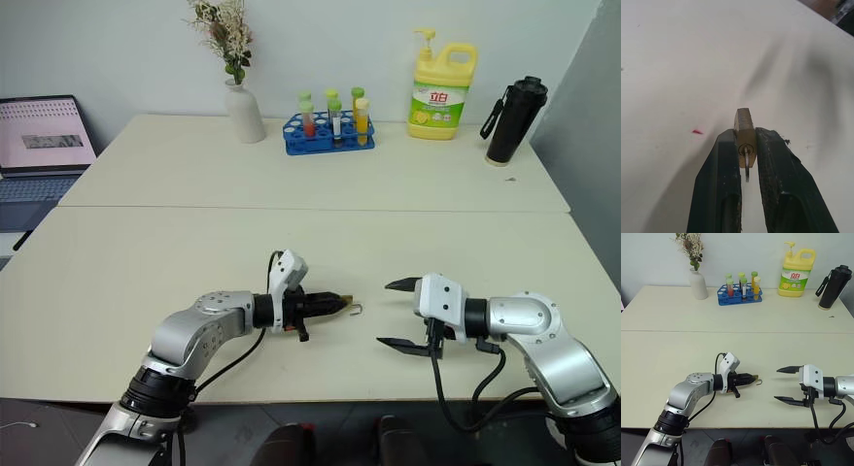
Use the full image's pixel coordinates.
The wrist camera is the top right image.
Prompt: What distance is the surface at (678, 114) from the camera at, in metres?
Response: ~0.139 metres

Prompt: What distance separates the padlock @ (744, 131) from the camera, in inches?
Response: ~3.7 inches

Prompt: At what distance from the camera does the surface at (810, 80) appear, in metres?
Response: ~0.252 metres

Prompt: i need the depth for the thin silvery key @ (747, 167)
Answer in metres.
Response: ~0.092 metres

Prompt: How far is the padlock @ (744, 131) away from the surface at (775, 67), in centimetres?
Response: ~16.4 centimetres

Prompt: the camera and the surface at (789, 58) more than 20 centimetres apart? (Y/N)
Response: Y

